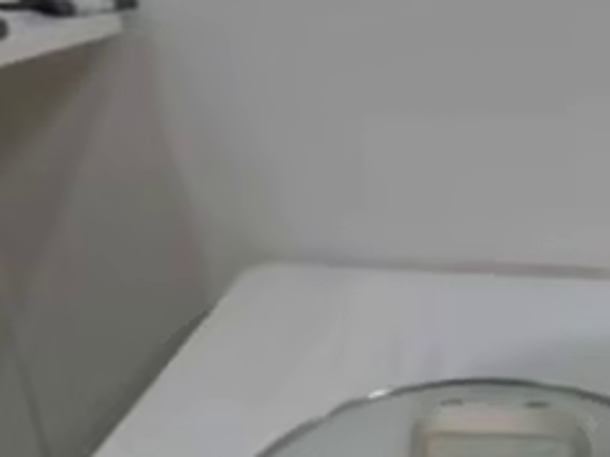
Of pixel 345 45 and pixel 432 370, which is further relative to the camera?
pixel 345 45

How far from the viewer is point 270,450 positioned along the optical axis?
49.9 centimetres

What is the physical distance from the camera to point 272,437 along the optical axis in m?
0.516

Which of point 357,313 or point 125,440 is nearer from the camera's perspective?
point 125,440

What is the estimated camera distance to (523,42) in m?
0.666

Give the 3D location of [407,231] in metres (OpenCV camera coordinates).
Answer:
(0.090, 0.002, 0.745)

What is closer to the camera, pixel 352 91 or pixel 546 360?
pixel 546 360

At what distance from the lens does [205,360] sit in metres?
0.609

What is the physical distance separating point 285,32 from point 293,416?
1.097ft

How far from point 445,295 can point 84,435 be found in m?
0.427

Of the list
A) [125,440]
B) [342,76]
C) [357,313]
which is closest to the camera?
[125,440]

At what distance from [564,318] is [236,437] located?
0.268 meters

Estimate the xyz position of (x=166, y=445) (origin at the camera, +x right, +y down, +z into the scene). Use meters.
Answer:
(-0.078, 0.127, 0.517)

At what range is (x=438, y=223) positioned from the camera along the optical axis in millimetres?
734

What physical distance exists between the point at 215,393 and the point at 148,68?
1.051 feet

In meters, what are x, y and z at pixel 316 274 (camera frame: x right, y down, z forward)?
(0.012, 0.040, 0.739)

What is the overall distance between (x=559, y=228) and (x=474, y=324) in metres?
0.136

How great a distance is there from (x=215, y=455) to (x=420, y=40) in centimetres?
36.8

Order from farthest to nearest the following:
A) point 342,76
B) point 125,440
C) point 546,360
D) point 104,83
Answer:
point 104,83
point 342,76
point 546,360
point 125,440

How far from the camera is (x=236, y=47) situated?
2.425 ft

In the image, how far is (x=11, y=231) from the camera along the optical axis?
33.55 inches

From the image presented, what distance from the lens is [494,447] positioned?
0.395 metres

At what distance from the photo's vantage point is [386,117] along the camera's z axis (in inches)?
28.31
